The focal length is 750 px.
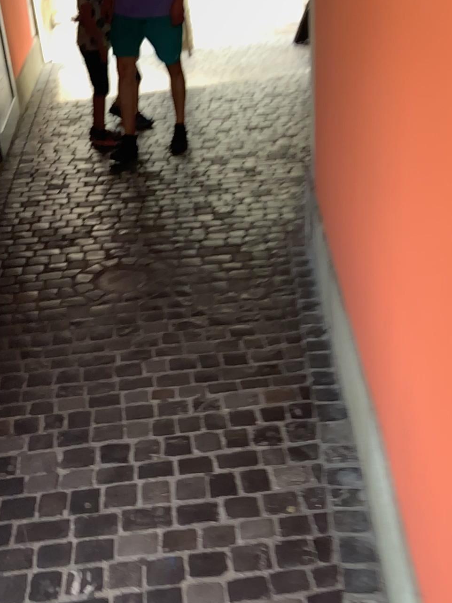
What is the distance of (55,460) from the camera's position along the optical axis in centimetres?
222

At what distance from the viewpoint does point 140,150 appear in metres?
5.04

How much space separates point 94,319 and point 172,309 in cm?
31

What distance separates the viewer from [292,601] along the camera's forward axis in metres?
1.72

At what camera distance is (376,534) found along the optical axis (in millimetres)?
1831

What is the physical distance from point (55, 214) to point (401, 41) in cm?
287

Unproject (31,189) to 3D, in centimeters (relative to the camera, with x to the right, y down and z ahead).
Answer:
(-114, -66, 444)

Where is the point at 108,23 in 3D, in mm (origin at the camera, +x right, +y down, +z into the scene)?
(-726, -1717, 4746)

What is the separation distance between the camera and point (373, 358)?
1.94 metres

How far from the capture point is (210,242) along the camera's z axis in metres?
3.61

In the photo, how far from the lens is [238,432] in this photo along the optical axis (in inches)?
90.6

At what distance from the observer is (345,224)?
2.37m

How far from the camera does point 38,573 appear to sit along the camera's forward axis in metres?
1.83

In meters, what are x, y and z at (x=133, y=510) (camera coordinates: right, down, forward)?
(-0.25, 0.57, 2.02)

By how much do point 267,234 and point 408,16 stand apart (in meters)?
2.30

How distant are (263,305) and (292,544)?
128cm

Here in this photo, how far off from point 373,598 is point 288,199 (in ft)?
8.84

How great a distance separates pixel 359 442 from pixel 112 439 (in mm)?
746
